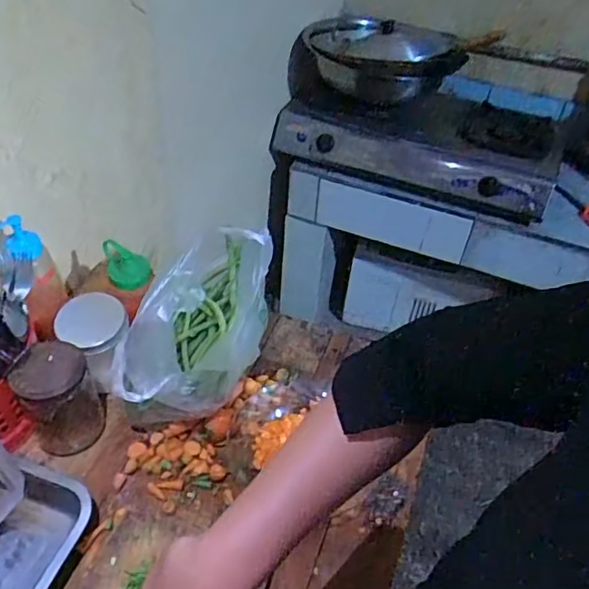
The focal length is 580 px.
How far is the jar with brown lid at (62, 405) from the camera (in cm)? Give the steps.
Endpoints: (33, 344), (88, 448)
Physical size ≈ 14.3 cm
Apparent size = √((88 − 33)² + (448 − 344)²) = 118 px
Depth = focal length × physical size / apparent size = 580 × 14.3 / 118 = 70.3 cm
